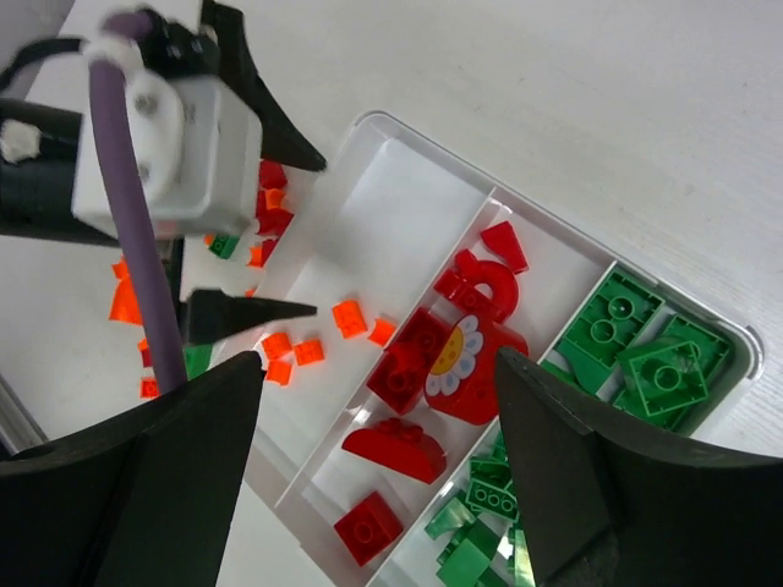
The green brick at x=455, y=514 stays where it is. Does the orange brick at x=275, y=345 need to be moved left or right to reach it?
right
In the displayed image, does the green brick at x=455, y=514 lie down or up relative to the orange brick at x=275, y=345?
down
